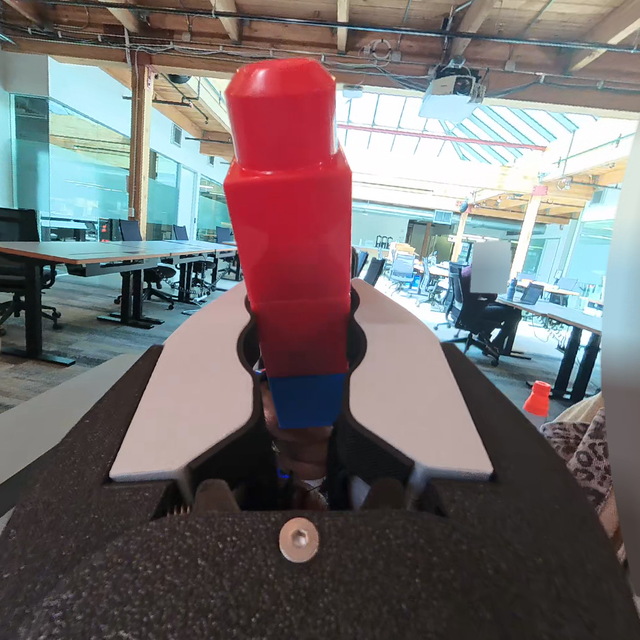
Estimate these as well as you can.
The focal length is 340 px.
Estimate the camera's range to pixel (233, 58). 388.0 cm from the camera.
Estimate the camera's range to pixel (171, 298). 403.5 cm from the camera.
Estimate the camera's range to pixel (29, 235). 248.2 cm from the camera.
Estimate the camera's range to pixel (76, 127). 464.5 cm from the camera.
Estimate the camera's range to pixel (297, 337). 11.5 cm from the camera.
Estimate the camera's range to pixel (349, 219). 9.0 cm from the camera.
